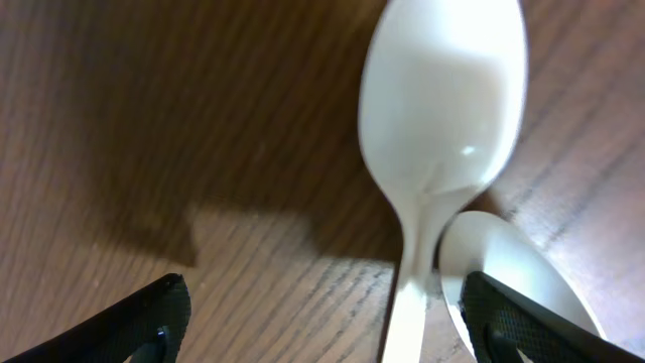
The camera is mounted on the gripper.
From the wrist camera, does the white spoon located at (444, 86) show up left or right of the gripper? -> right
How far should the end effector advance along its axis to be level with the white spoon located at (444, 86)? -> approximately 0.4 inches
